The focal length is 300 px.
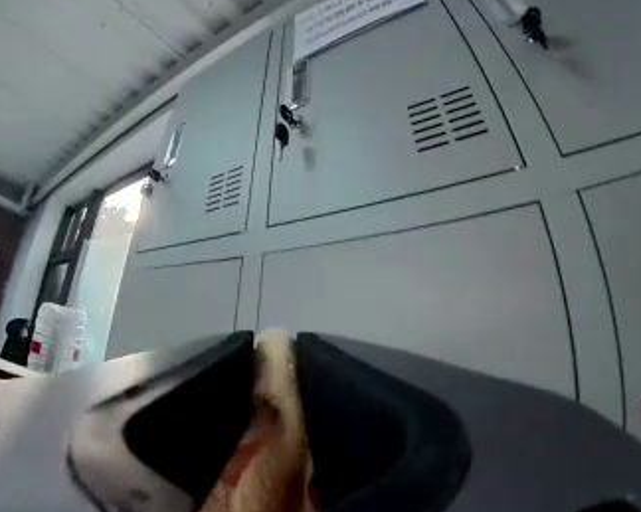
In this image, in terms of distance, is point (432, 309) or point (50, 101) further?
point (50, 101)

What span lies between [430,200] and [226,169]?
284 mm

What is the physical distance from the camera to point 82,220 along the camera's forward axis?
2597mm

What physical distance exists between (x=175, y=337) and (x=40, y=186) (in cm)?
436.5

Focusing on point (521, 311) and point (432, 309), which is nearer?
point (521, 311)

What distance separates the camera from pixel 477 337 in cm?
20.7

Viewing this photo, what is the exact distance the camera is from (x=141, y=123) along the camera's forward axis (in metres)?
1.762

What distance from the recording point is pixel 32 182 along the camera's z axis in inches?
112.37

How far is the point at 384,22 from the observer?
32.6 centimetres

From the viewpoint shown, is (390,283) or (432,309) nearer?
(432,309)

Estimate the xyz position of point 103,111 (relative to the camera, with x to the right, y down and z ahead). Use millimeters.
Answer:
(-1780, -1112, 1861)

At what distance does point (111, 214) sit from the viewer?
7.440 ft

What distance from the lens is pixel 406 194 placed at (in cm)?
26.1

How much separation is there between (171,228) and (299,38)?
0.379m

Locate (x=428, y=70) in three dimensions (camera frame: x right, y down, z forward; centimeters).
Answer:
(12.4, -19.5, 27.8)

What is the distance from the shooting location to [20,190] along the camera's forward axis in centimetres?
286.7

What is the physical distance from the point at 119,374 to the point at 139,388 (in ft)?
0.035
